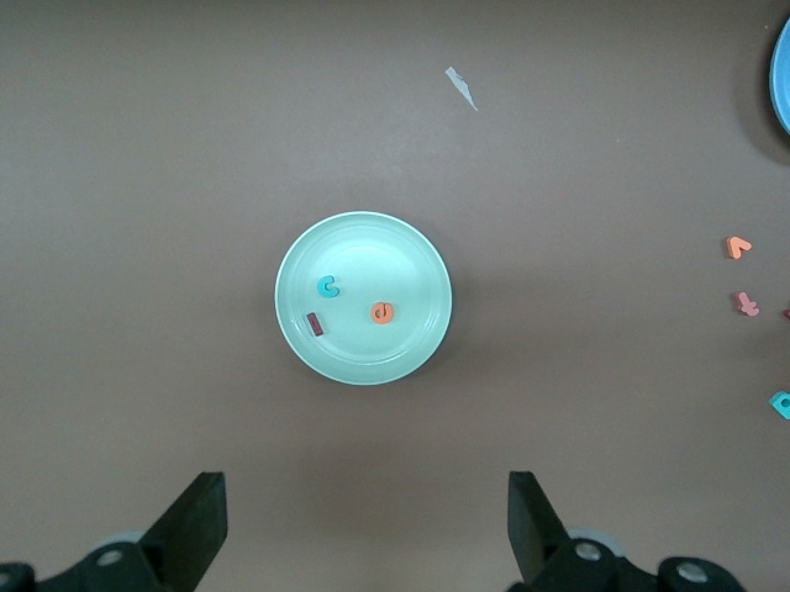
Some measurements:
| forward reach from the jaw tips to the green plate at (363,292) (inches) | 15.5 |
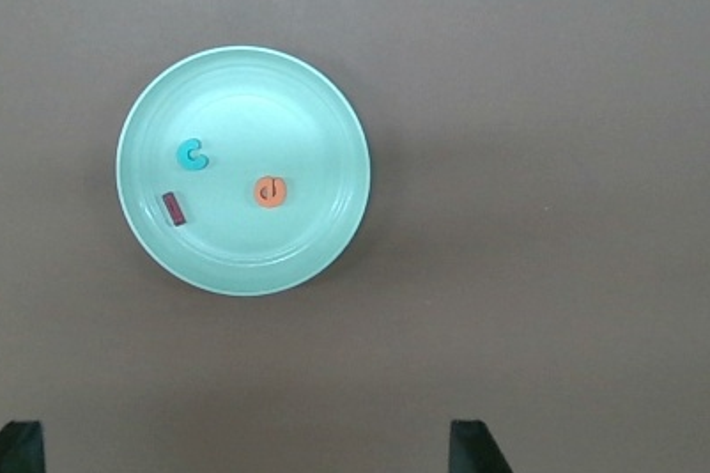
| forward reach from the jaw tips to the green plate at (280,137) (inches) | 15.3 |
